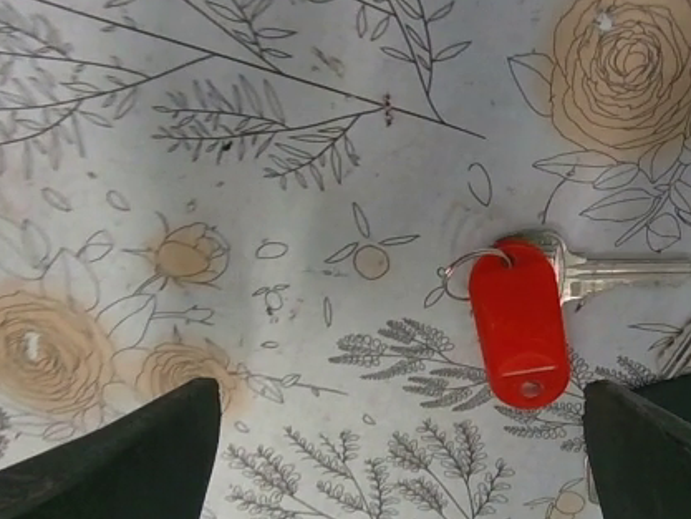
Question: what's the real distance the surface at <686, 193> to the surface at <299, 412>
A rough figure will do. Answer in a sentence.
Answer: That's roughly 12 cm.

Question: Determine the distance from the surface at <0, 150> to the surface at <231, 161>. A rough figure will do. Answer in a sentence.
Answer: It comes to 6 cm.

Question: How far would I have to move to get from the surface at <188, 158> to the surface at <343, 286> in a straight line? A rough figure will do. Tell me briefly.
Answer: 5 cm or so.

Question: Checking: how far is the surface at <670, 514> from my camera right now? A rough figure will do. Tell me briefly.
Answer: 9 cm, roughly.

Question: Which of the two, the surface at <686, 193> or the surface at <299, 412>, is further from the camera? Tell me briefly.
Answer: the surface at <299, 412>

